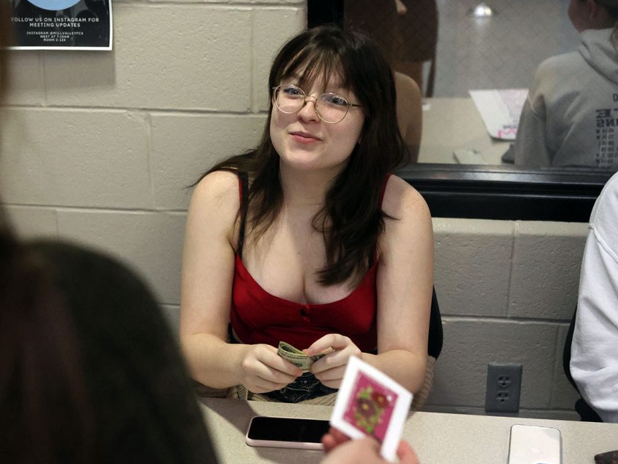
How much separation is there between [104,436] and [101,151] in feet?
5.92

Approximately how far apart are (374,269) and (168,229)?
0.77 m

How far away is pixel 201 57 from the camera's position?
7.02ft

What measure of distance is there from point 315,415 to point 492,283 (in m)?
1.01

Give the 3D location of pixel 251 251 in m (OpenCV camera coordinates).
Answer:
(-0.14, 0.05, 1.85)

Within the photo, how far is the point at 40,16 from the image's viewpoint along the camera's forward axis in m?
2.14

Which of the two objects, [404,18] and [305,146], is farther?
[404,18]

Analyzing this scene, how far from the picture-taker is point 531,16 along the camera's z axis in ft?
7.19

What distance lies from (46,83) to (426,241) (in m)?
1.20

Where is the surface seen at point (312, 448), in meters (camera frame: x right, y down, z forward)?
(0.01, 0.39, 1.35)

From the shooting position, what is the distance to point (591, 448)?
53.4 inches

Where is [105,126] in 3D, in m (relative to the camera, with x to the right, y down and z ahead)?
(-0.60, -0.31, 2.23)

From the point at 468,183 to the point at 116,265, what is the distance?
1781 mm

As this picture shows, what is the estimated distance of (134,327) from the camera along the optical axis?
1.94 feet

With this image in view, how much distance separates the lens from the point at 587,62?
222cm

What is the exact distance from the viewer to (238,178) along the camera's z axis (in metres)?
1.91

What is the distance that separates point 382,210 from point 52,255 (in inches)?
53.3

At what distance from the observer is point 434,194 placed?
7.45 feet

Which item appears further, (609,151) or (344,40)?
(609,151)

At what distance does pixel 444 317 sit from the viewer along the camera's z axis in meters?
2.35

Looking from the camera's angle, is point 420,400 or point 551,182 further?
point 551,182
